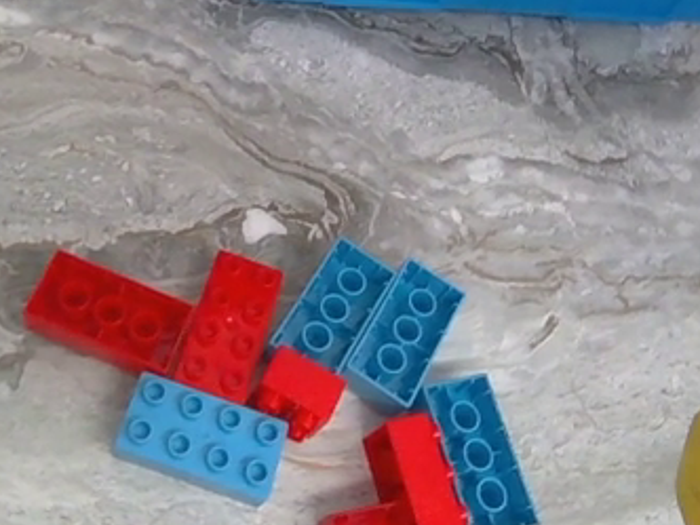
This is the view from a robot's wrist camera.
Picture a shutter sliding down over the image from the top. Which gets covered first: the light blue lego at (346, 285) or the blue brick at (184, 433)?
1) the blue brick 2) the light blue lego
Answer:
2
If this shot were printed on clear film and looked at from the back, would the light blue lego at (346, 285) appear on the left or right of the blue brick at (184, 433)?
1) right 2) left
Answer:
2
To grab the light blue lego at (346, 285) from the side while staying clear of the blue brick at (184, 433), approach from its left or right side, camera's view?
1) right 2) left
Answer:
1
Cropping slivers off the image's lower edge, which object is lost sooner, the blue brick at (184, 433) or the light blue lego at (346, 285)?
1) the blue brick 2) the light blue lego
Answer:
1
